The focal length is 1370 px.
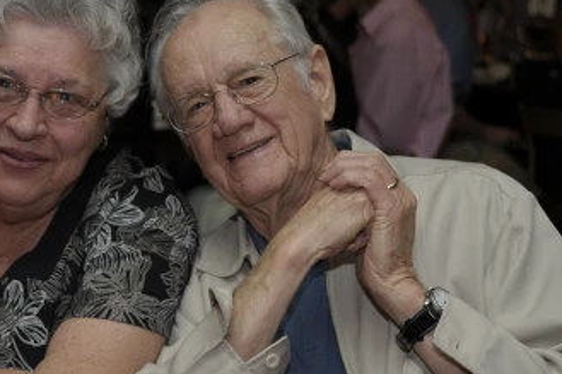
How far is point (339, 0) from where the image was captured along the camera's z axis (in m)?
5.07

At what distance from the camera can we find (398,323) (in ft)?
5.91

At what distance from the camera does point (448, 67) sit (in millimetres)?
4657

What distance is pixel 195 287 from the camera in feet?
6.53

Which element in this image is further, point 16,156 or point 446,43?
point 446,43

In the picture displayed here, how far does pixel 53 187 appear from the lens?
6.66ft

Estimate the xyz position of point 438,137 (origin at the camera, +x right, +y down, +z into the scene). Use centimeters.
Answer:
(52, -16, 462)

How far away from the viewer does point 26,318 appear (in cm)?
197

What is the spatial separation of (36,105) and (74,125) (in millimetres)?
64

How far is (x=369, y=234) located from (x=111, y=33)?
513 millimetres

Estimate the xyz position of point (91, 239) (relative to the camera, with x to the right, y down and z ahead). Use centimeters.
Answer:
(-28, 8, 201)

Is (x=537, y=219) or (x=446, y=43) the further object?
(x=446, y=43)

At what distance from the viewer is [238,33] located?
1.96 m

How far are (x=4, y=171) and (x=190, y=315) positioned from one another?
348 millimetres

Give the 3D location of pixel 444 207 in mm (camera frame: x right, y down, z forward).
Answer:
(226, 29, 1931)

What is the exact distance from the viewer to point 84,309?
1.90 metres

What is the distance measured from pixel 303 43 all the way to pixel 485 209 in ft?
1.17

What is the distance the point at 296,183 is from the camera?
1982 millimetres

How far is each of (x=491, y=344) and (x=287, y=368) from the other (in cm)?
29

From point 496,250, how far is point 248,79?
1.37 ft

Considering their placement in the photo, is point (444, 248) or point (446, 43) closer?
point (444, 248)
